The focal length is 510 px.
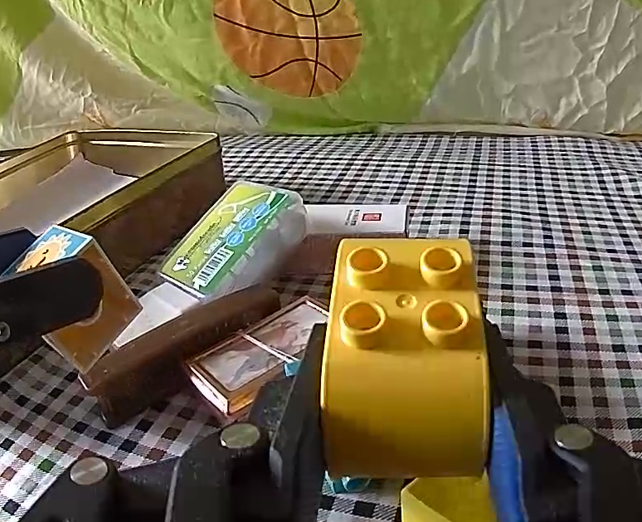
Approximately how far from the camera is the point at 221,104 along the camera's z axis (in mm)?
542

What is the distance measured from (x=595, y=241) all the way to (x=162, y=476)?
29.4 cm

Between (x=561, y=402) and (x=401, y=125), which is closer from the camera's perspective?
(x=561, y=402)

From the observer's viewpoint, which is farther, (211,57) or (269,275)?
(211,57)

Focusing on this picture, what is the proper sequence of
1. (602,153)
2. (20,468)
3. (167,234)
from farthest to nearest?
(602,153), (167,234), (20,468)

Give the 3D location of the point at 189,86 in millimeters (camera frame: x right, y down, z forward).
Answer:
(-152, -189, 535)

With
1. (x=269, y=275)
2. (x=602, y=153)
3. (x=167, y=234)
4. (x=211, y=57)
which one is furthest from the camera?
(x=211, y=57)

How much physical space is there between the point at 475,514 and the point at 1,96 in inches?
28.48

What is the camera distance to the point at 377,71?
0.47m

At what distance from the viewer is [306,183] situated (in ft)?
1.38

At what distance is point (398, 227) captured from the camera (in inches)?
10.92

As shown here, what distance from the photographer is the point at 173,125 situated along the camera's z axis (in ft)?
1.90

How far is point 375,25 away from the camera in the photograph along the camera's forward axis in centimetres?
45.0

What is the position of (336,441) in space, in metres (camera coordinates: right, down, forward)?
(0.002, 0.034, 0.093)

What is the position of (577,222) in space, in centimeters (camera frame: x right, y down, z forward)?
(17.3, -2.4, 31.4)

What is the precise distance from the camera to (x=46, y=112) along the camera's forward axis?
0.59 meters

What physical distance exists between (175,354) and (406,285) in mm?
133

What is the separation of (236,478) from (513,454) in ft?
0.15

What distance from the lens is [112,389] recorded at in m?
0.19

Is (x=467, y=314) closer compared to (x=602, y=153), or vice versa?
(x=467, y=314)

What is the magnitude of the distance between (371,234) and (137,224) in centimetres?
14.8

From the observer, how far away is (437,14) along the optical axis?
43.3 centimetres

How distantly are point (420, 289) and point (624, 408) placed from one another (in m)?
0.13
